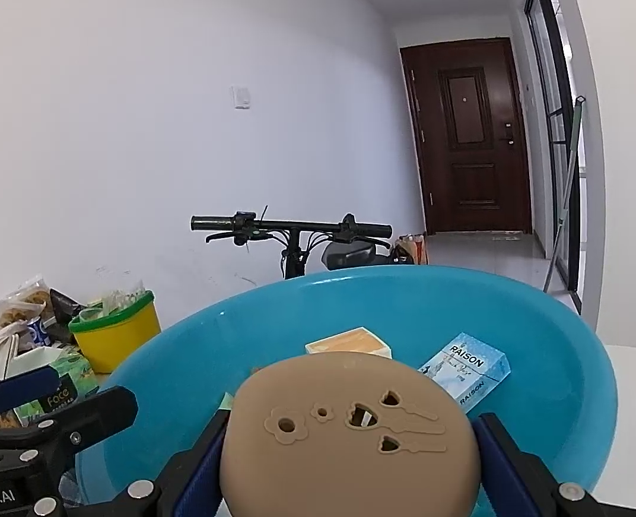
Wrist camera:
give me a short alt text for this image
a robot gripper holds a tan oval piece above a blue basin indoors.
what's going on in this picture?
a gripper is holding a tan oval object with little cutouts over a big blue tub in a white-walled room, with bike handlebars and a brown door behind it.
Depth of the spot at pixel (227, 495) from the viewer in m?
0.079 metres
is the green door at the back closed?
it's closed, but it's dark brown, not green
Assess if the spot at pixel (426, 76) is at a larger distance from the camera than the spot at pixel (307, 500). Answer yes or no.
yes
